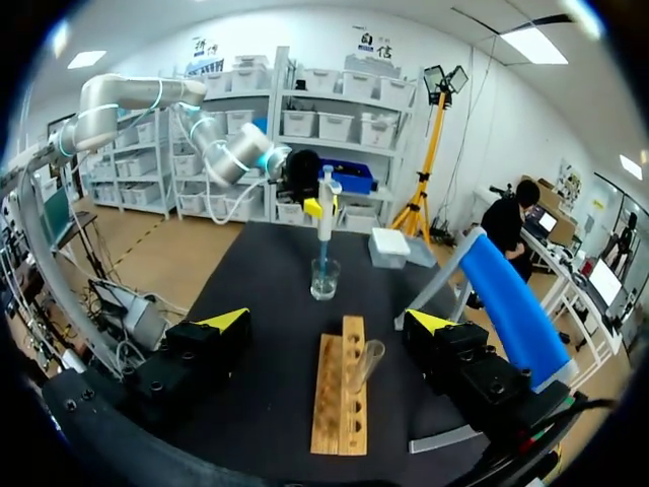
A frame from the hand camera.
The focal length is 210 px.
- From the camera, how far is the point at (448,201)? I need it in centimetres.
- Its depth is about 237.1cm.
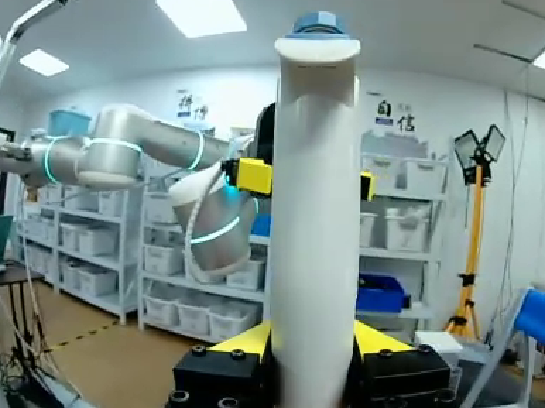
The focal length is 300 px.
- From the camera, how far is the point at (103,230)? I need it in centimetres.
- Its depth is about 271.7cm.
